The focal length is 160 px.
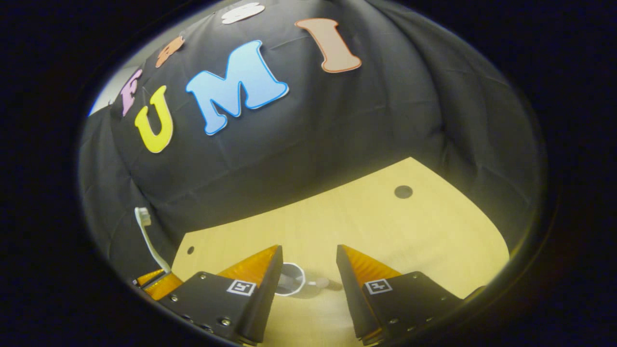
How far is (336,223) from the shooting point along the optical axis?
0.404m

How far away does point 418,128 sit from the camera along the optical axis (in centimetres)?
45.9

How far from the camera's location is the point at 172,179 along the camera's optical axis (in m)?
0.599

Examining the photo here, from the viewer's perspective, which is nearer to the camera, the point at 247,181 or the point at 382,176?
the point at 382,176

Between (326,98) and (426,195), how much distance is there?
44.0 cm

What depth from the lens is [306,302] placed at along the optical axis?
0.759 ft

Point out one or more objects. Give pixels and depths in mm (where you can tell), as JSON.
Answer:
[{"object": "toothbrush", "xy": [154, 252]}, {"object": "light wooden desktop", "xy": [385, 231], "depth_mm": 316}, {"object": "cup", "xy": [290, 279]}]

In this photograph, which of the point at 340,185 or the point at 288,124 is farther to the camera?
the point at 340,185

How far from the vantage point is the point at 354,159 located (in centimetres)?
54.3

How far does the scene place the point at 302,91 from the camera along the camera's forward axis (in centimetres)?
40.5

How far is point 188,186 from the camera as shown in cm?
62.4

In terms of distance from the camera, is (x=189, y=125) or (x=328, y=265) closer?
(x=328, y=265)

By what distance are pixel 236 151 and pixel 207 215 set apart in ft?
1.527

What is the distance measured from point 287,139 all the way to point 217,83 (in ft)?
1.163

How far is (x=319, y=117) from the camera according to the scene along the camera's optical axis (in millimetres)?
460

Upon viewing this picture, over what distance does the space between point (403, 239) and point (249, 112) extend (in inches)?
23.36

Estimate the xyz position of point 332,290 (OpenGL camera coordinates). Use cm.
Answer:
(5.5, -22.1, -24.1)

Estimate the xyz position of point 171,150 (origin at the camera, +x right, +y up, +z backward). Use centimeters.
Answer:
(-60.4, 19.8, -51.0)
